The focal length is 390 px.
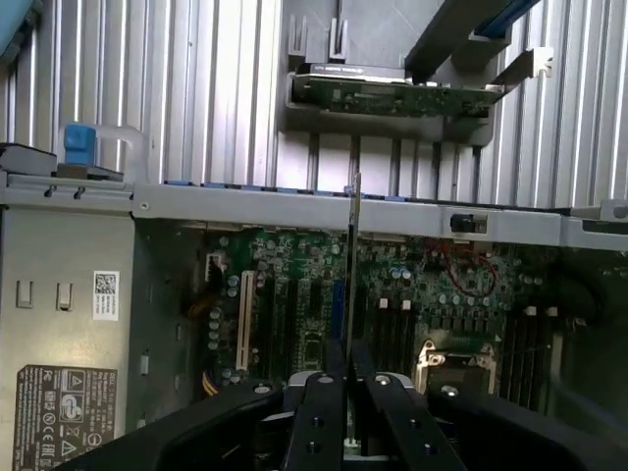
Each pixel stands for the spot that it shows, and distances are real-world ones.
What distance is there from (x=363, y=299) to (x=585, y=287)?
0.191m

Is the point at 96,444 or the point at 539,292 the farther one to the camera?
the point at 539,292

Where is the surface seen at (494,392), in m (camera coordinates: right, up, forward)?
(0.171, -0.145, 0.362)

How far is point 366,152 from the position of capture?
1.217 feet

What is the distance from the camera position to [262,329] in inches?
13.75

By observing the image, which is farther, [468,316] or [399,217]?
[468,316]

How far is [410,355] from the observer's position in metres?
0.355

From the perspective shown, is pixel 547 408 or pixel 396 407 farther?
pixel 547 408

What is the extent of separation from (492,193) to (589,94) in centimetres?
14.0

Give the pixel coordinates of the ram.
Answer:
[353, 244]

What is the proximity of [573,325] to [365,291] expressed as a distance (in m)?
0.189

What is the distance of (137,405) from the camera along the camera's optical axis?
224mm

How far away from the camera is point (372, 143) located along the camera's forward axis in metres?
0.371

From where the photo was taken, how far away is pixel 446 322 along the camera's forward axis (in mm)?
355

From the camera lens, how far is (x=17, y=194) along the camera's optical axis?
0.190 meters

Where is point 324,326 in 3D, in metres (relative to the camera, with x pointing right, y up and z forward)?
(0.010, -0.079, 0.353)

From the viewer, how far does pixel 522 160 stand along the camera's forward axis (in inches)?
14.91

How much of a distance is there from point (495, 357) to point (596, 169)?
21.5cm
